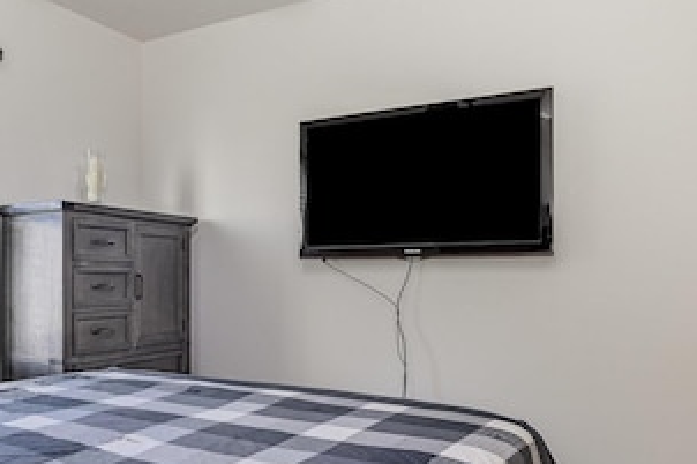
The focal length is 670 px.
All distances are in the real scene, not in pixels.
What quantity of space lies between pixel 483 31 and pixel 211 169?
170cm

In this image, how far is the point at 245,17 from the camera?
409cm

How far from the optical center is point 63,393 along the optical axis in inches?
78.5

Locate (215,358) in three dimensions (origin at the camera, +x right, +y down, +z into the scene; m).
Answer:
(-0.84, 0.79, 4.06)

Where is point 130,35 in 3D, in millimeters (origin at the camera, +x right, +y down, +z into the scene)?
(-1431, -1270, 4279)

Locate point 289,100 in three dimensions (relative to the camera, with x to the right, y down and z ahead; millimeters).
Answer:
(-368, -749, 3950)

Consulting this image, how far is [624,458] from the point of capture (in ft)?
10.4

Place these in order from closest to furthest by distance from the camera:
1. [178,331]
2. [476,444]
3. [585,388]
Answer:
1. [476,444]
2. [585,388]
3. [178,331]

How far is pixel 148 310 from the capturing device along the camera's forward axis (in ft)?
11.8

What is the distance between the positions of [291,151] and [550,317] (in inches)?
64.0

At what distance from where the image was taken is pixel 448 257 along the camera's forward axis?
3.52m

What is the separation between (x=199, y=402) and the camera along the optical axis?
6.39 ft

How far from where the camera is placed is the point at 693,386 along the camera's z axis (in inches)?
122

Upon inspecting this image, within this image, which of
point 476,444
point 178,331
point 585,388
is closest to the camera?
point 476,444

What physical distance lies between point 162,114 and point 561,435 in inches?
117

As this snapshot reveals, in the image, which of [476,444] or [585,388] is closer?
[476,444]

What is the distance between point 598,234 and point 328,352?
1.44 m

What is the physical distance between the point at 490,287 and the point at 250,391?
64.3 inches

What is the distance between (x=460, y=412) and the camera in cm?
192

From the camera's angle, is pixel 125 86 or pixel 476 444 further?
pixel 125 86

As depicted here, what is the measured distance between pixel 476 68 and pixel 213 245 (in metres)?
1.78

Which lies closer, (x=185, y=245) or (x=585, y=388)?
(x=585, y=388)

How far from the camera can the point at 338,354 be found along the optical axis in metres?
3.71
